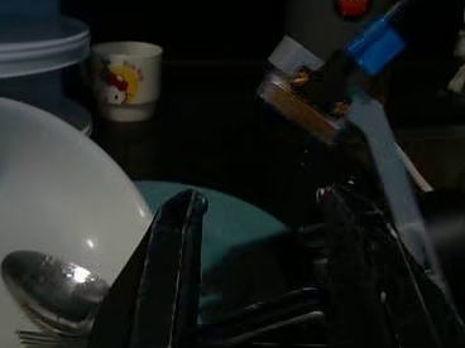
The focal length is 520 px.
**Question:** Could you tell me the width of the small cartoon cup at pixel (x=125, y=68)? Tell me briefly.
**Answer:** Around 77 mm, I'd say.

